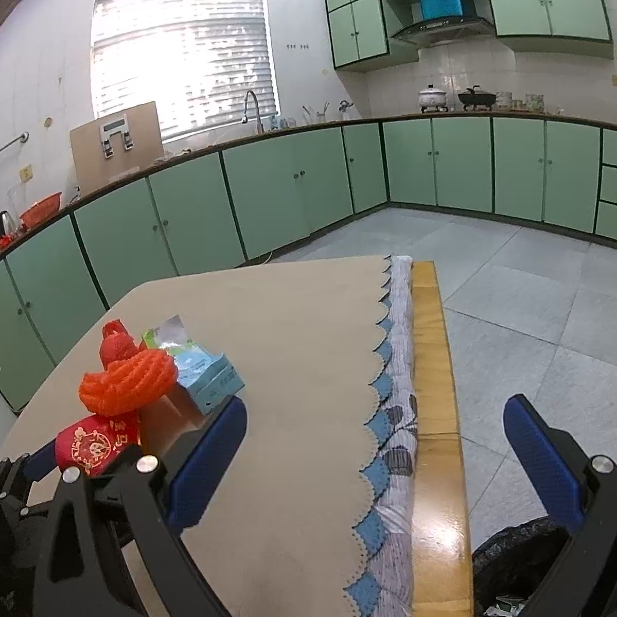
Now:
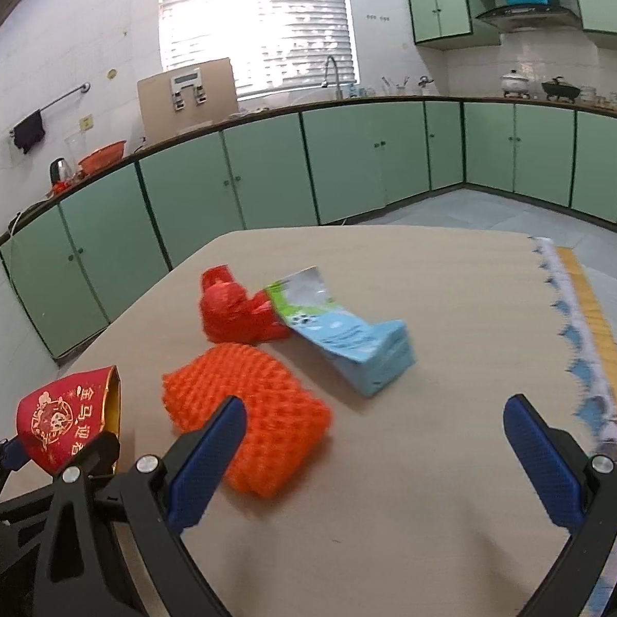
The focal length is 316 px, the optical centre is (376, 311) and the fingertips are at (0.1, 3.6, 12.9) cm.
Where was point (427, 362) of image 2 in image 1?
[254, 385]
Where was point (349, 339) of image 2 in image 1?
[194, 371]
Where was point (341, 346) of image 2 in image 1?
[185, 376]
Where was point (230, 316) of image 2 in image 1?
[120, 360]
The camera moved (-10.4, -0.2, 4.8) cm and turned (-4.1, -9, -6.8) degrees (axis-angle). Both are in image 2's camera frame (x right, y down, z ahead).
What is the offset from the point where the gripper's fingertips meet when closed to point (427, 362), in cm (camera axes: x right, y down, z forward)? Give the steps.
Match in image 1: (254, 385)
Lens distortion: too large to triangulate
Depth ≈ 21.5 cm
Right of the camera = (x - centre x) * depth / focal length = (427 - 376) * 21.5 / 316 = 3.5 cm
Down from the camera = (y - centre y) * depth / focal length = (362 - 311) * 21.5 / 316 = 3.5 cm
From the fingertips = (right, down, depth) - fingertips = (3.5, 3.5, 21.5) - (0.1, 3.6, 12.9) = (3.4, -0.1, 8.6) cm
Is that point where the fingertips would close? no
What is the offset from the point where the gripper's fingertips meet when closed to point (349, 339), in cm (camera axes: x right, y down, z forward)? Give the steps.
Match in image 1: (194, 371)
Lens distortion: too large to triangulate
Depth ≈ 20.7 cm
Right of the camera = (x - centre x) * depth / focal length = (349 - 376) * 20.7 / 316 = -1.8 cm
Down from the camera = (y - centre y) * depth / focal length = (339 - 311) * 20.7 / 316 = 1.8 cm
From the fingertips = (right, down, depth) - fingertips = (-1.8, 1.8, 20.7) - (0.1, 3.6, 12.9) = (-1.9, -1.8, 7.8) cm
Is that point where the fingertips would close? no
